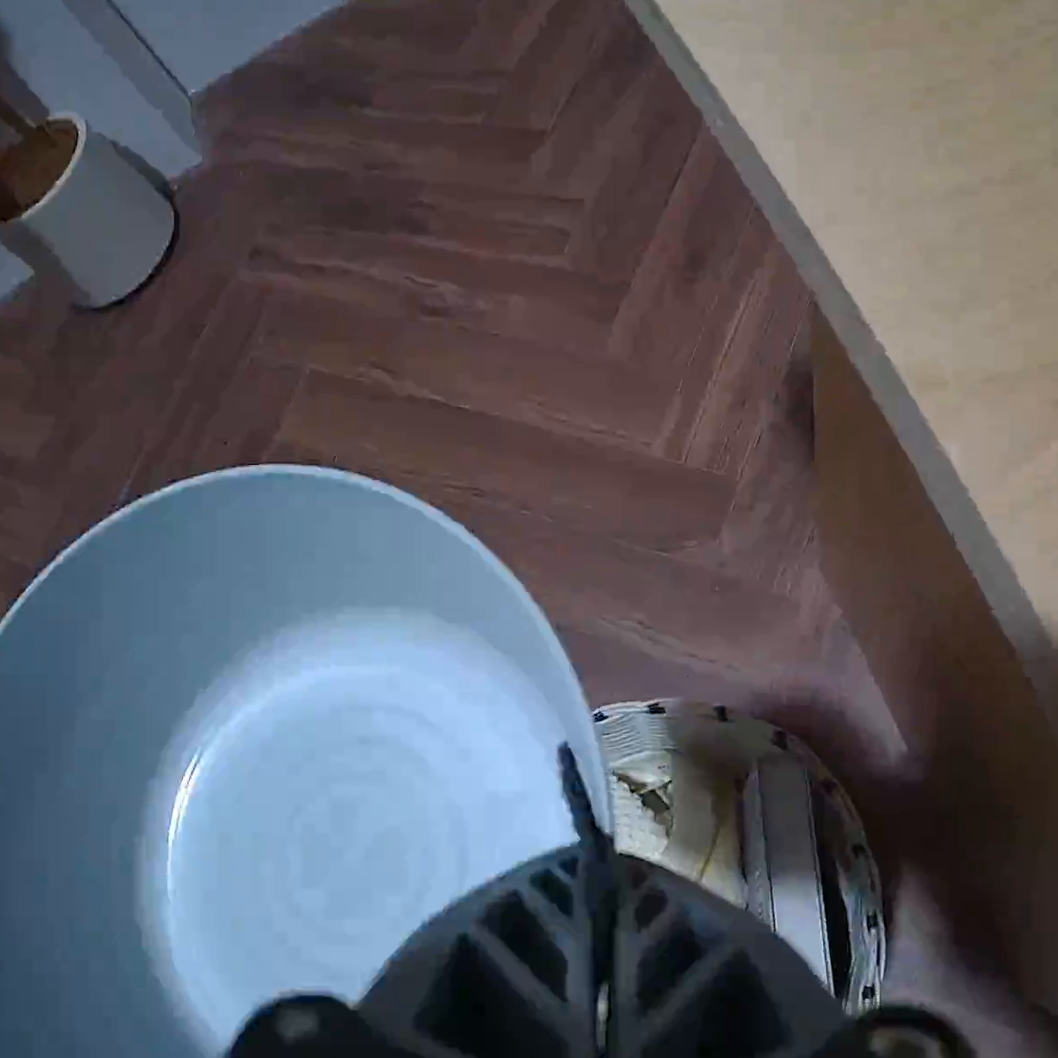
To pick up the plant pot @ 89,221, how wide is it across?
Approx. 26.4 centimeters.
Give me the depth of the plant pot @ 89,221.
Approx. 114.0 centimeters.
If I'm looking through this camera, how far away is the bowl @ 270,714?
Approx. 17.1 centimeters.
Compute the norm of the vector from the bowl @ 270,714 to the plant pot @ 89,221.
Approx. 131.9 centimeters.
